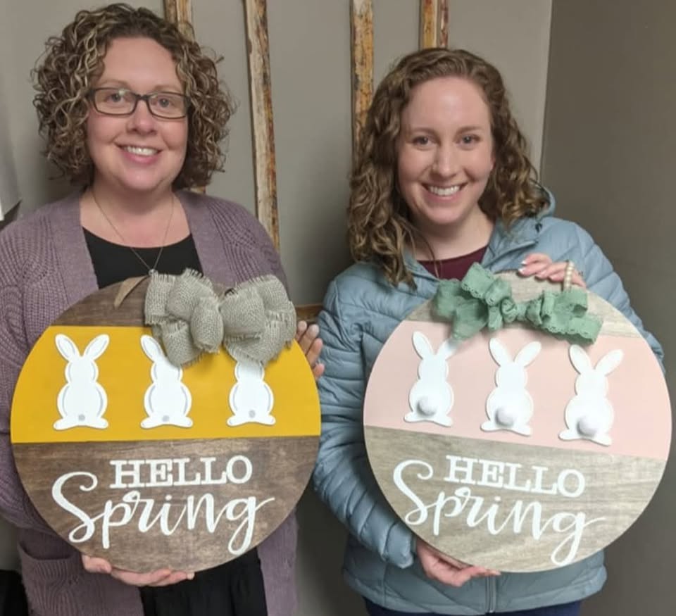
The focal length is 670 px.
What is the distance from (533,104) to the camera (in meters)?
1.60

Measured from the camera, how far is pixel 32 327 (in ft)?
3.31

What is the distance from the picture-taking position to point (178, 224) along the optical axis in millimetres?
1154

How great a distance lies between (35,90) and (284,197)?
54 cm

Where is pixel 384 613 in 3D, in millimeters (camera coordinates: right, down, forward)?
(85, 557, 1229)

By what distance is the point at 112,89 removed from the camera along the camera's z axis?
104 centimetres

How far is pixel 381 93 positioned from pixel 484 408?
56cm

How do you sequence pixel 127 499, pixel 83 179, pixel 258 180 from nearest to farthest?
pixel 127 499 < pixel 83 179 < pixel 258 180

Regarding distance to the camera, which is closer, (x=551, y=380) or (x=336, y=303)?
(x=551, y=380)

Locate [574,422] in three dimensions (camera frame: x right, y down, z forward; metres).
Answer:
(0.34, 0.17, 0.97)

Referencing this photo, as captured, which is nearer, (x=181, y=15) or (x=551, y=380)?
(x=551, y=380)

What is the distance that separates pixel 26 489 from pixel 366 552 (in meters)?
0.59

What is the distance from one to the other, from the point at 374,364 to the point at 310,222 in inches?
23.5

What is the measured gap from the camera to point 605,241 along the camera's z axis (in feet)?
4.70

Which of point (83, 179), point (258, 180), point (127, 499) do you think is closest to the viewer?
point (127, 499)

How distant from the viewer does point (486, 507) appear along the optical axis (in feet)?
3.23

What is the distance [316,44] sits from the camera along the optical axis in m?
1.43

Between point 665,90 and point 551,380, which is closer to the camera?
point 551,380

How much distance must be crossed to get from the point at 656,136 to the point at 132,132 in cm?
94

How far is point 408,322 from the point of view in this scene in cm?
101

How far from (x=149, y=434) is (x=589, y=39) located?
1.20m

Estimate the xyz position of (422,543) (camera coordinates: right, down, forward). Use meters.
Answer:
(0.13, 0.36, 1.03)

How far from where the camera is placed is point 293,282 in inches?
62.1
